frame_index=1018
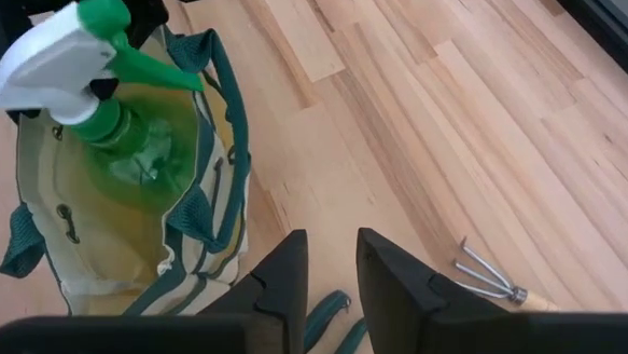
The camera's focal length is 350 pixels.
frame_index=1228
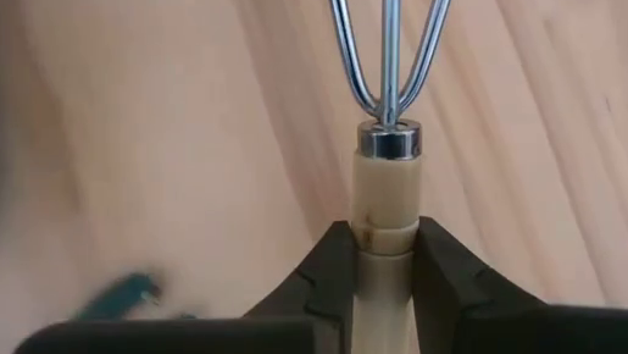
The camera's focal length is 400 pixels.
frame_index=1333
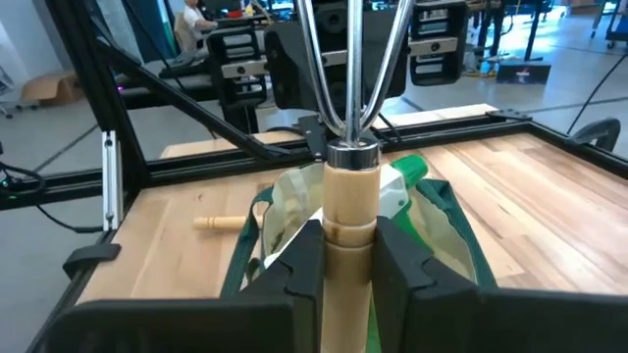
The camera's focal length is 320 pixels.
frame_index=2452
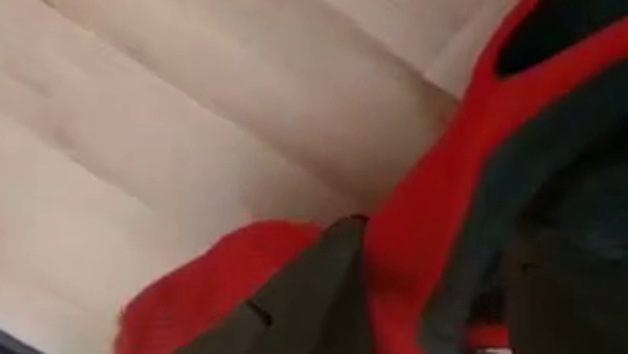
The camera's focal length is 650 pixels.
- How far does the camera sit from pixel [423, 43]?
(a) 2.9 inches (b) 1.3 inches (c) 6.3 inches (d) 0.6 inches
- (c) 6.3 inches
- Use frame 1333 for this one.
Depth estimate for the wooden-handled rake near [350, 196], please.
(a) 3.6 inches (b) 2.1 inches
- (a) 3.6 inches
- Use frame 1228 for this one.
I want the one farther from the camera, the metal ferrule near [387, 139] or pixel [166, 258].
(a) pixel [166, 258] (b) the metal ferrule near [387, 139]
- (a) pixel [166, 258]
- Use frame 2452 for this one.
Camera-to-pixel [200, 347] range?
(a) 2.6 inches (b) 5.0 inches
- (a) 2.6 inches
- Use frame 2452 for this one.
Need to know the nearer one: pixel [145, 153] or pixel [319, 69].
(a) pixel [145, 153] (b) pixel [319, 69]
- (b) pixel [319, 69]
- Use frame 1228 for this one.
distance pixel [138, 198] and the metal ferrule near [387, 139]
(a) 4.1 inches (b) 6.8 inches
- (b) 6.8 inches
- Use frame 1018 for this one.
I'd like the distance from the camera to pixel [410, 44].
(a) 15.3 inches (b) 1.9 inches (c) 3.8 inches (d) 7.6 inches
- (a) 15.3 inches
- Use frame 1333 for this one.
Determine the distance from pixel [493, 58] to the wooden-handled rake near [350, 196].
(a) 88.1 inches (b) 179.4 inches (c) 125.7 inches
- (b) 179.4 inches
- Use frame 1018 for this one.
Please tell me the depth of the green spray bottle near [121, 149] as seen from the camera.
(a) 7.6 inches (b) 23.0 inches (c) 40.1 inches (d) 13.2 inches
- (a) 7.6 inches
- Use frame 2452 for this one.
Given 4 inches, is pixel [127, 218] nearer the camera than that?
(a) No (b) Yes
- (a) No
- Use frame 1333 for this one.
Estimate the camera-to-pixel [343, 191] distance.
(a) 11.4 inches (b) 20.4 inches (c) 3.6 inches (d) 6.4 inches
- (c) 3.6 inches
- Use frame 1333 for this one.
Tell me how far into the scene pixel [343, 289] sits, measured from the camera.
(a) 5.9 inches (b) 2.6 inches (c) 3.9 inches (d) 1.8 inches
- (c) 3.9 inches
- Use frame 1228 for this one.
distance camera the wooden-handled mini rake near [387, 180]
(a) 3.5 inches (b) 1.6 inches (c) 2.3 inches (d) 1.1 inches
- (a) 3.5 inches
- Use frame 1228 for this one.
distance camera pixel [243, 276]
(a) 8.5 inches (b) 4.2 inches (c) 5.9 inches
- (a) 8.5 inches
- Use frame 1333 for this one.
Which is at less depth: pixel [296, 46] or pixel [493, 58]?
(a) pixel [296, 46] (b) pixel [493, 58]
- (a) pixel [296, 46]
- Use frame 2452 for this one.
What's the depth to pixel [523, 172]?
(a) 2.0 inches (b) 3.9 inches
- (b) 3.9 inches
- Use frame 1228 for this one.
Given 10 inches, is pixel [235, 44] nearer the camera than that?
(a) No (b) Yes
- (b) Yes
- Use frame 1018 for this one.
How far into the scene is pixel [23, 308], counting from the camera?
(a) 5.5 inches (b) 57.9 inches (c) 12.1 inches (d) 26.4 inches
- (c) 12.1 inches
